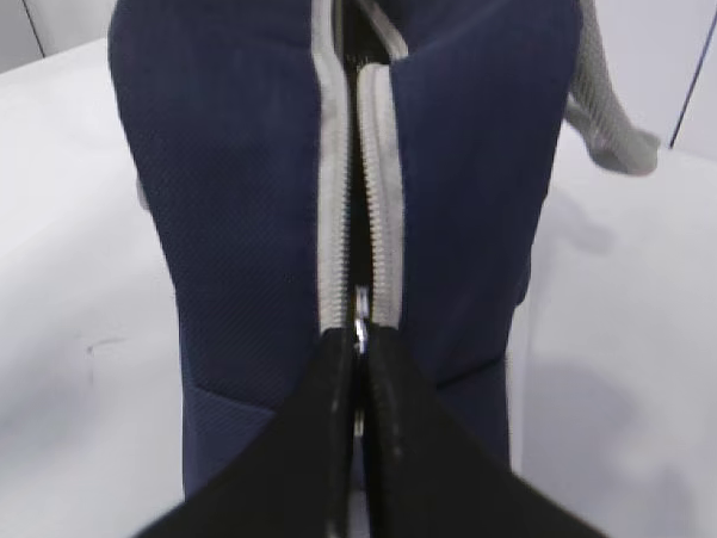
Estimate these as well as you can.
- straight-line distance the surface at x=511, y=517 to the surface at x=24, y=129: 0.613 meters.
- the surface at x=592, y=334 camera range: 0.348 meters.
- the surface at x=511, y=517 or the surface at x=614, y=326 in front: The surface at x=511, y=517.
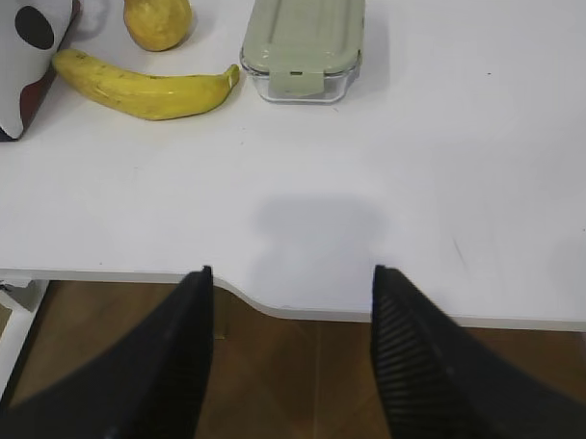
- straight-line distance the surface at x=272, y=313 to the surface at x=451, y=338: 0.262 meters.
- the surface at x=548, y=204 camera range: 0.367 meters.
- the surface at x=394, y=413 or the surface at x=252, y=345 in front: The surface at x=394, y=413.
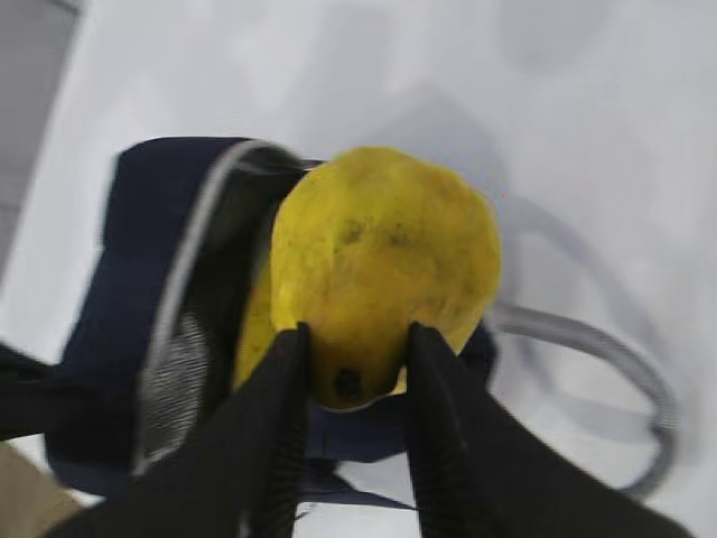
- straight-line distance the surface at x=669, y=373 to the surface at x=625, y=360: 0.024 meters.
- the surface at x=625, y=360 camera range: 0.338 meters.
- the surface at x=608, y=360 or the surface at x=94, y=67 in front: The surface at x=608, y=360.
